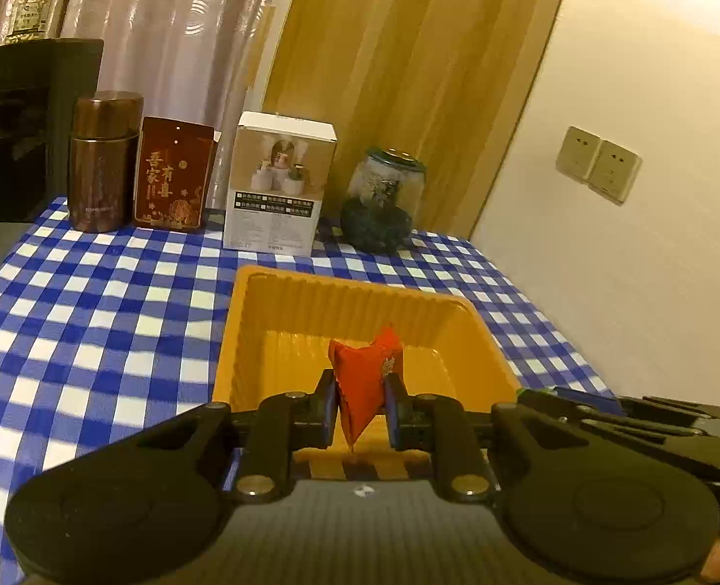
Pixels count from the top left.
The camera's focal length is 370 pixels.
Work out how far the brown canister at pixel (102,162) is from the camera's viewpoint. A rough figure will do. 38 centimetres
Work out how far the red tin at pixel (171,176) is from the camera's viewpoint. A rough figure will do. 45 centimetres
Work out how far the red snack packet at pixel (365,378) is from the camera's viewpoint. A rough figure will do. 15 centimetres
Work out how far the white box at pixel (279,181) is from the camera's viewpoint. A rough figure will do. 47 centimetres
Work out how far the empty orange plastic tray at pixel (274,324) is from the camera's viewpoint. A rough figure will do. 39 centimetres
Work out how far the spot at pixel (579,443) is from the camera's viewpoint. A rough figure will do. 7 centimetres
